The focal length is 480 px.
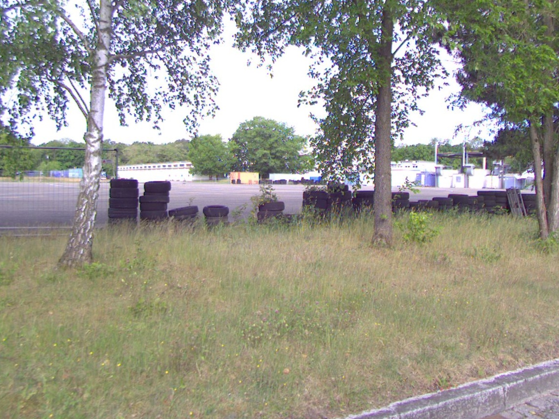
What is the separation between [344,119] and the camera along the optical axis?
393 inches

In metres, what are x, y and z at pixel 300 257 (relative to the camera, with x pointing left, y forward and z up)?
(-0.32, 7.29, -0.69)

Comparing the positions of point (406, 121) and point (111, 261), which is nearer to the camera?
point (111, 261)

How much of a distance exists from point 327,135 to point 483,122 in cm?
349

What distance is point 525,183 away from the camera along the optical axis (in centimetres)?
953

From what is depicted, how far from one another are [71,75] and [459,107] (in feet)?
24.8

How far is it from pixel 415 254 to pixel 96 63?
5367 mm

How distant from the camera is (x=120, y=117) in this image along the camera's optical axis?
7558 millimetres

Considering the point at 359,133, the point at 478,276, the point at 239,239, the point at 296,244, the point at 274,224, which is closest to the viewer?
the point at 478,276

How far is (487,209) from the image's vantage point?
53.4 ft

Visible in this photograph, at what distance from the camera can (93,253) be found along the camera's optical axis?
6.44 metres

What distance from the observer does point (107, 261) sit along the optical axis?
6.50 m

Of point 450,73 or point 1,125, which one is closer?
point 1,125

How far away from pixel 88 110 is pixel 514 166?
13.1m

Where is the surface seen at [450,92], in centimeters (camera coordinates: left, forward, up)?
(-371, 1040, 246)

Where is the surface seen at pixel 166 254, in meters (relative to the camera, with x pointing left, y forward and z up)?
(1.58, 6.70, -0.59)

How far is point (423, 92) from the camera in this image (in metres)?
9.21

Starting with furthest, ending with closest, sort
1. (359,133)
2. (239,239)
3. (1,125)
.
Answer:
(359,133)
(239,239)
(1,125)

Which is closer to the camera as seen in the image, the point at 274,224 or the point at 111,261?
the point at 111,261

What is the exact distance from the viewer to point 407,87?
9.35 meters

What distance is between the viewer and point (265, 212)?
36.9ft

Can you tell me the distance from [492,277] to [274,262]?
2.82 metres

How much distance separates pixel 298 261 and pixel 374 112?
2892mm
